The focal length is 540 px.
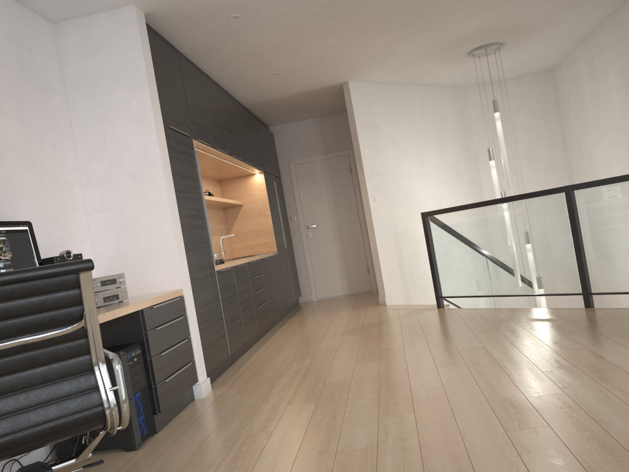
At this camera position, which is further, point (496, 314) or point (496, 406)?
point (496, 314)

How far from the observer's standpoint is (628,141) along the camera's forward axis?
5.80 metres

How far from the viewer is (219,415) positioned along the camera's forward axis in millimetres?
3217

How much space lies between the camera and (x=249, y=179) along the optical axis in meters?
7.04

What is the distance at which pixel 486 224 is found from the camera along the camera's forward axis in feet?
16.6

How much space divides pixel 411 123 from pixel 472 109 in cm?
132

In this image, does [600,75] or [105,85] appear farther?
[600,75]

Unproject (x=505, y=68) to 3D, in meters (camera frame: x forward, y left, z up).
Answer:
(7.17, -2.51, 2.20)

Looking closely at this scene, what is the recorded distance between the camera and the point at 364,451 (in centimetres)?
233

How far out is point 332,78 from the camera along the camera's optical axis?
20.5ft

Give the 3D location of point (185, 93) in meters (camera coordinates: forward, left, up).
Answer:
(4.45, 1.05, 1.16)

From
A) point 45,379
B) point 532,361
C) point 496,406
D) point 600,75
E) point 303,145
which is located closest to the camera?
point 45,379

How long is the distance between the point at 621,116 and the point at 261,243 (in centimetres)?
438

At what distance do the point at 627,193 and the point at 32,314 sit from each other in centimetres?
404

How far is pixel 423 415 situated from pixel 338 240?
556 cm

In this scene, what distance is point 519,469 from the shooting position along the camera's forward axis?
1.94 m

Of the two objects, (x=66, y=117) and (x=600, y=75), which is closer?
(x=66, y=117)

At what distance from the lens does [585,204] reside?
14.2 feet

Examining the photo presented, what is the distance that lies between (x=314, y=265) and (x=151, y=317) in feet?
16.8

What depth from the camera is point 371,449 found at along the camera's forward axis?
234cm

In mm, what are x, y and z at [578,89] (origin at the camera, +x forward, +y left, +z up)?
(6882, -3341, 1851)

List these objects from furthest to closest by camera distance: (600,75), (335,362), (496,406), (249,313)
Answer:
(600,75), (249,313), (335,362), (496,406)

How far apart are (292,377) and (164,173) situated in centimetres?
166
